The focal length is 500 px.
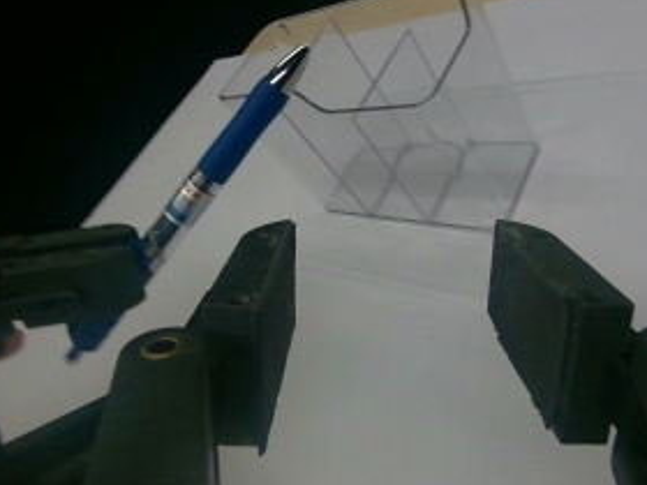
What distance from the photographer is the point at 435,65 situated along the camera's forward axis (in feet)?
0.786

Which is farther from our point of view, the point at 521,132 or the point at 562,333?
the point at 521,132

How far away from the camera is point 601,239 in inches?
8.10

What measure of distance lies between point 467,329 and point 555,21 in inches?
8.30

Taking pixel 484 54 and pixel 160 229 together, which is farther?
pixel 484 54

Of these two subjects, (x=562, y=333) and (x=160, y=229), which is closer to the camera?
(x=562, y=333)

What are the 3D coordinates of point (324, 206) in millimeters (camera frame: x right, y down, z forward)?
(1, -23, 320)

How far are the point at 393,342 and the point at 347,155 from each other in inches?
3.66

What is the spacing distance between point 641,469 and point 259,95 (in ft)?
0.452

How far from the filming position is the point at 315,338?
0.268m

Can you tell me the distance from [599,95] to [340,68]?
0.135 m

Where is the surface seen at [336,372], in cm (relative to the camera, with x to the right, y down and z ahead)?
(0.7, 6.4, 24.8)

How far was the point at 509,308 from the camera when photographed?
90mm

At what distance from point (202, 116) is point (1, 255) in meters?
0.386

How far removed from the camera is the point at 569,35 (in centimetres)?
28.7

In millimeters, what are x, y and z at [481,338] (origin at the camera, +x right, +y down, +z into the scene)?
(68, 41, 213)

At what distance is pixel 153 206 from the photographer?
47.9 centimetres

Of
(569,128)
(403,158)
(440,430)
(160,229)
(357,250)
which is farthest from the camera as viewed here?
(357,250)

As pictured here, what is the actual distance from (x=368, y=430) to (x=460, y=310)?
6.7 cm

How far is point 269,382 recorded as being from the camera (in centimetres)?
7.7

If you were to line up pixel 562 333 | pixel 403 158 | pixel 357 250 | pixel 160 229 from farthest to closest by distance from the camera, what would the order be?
pixel 357 250 → pixel 403 158 → pixel 160 229 → pixel 562 333

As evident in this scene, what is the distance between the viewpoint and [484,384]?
201mm

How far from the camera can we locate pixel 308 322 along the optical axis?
0.278m
